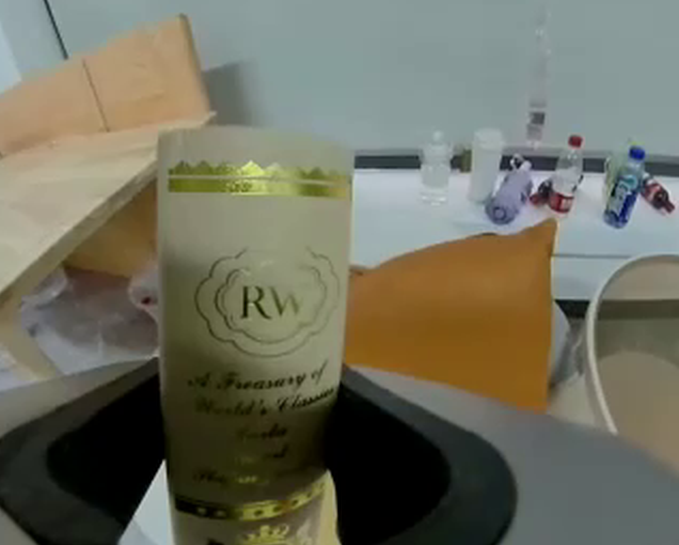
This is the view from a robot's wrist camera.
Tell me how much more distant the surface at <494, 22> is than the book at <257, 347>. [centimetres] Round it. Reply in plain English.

It's 60 cm farther away.

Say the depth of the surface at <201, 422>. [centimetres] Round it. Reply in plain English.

Its depth is about 8 cm.

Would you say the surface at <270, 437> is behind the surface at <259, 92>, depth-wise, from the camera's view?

no

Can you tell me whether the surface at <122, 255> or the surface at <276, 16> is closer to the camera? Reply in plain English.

The surface at <276, 16>, I think.

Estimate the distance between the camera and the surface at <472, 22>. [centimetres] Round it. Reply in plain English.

69 cm from the camera.

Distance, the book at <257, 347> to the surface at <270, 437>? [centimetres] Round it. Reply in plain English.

~3 cm

